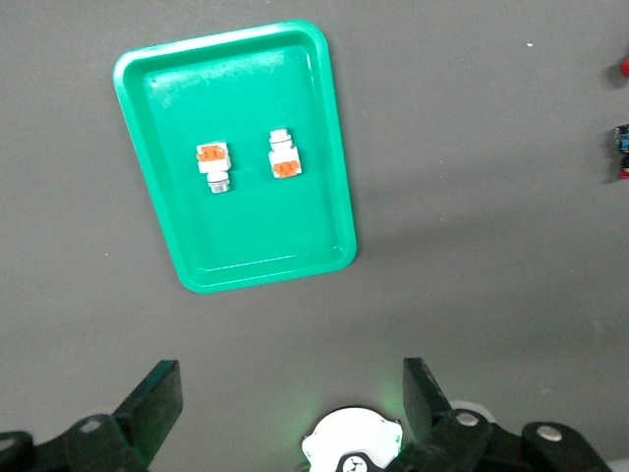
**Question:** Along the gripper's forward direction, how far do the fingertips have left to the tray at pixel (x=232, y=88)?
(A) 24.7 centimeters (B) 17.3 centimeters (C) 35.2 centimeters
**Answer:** C

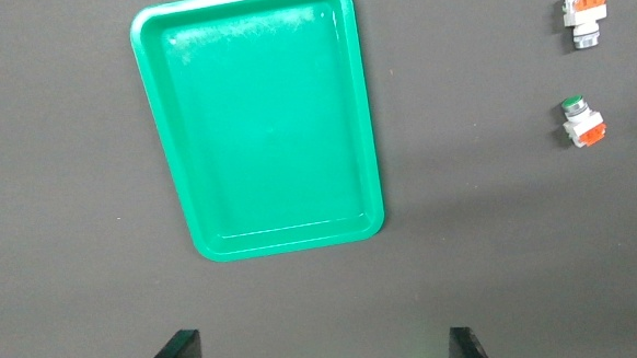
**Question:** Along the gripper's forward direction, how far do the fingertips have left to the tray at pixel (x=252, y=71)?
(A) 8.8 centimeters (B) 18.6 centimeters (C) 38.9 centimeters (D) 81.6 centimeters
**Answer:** C

